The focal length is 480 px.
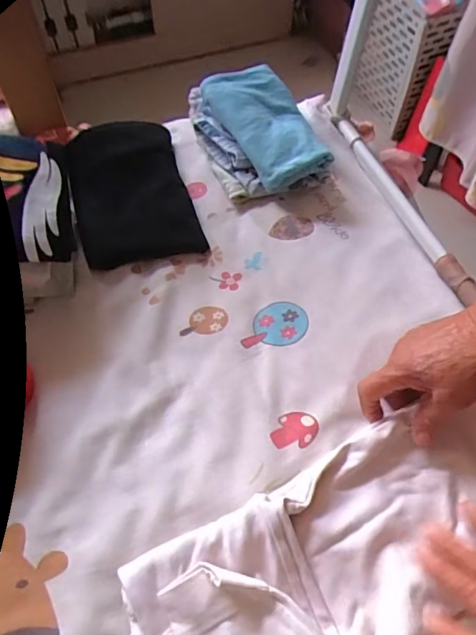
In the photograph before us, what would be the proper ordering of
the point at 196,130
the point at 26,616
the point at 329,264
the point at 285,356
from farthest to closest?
the point at 196,130, the point at 329,264, the point at 285,356, the point at 26,616

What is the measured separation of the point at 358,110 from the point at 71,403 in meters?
1.432

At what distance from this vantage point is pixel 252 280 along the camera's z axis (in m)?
0.526

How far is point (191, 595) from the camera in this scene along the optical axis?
1.166 feet

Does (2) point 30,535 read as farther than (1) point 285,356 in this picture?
No

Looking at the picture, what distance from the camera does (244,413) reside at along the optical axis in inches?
17.49

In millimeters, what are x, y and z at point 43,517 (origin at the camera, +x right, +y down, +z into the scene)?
(-163, 168, 404)

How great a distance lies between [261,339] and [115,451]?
175 millimetres

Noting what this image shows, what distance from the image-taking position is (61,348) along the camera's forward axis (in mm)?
484

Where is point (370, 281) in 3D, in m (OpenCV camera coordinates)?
(0.145, -0.040, 0.529)

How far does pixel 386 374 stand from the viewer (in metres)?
0.394

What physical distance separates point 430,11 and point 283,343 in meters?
1.224

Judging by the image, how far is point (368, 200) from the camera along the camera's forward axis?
60.1cm

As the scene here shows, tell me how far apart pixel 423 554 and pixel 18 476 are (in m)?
0.336

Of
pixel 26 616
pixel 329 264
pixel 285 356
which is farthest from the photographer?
pixel 329 264

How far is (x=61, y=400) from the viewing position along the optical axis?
0.455 m

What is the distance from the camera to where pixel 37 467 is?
0.424 metres

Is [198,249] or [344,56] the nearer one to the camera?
[198,249]

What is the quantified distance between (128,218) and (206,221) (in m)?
0.092

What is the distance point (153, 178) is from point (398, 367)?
1.180 ft

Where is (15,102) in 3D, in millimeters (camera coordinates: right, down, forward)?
(-259, -250, 560)

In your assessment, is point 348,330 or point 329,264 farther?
point 329,264

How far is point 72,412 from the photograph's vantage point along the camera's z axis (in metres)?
0.447
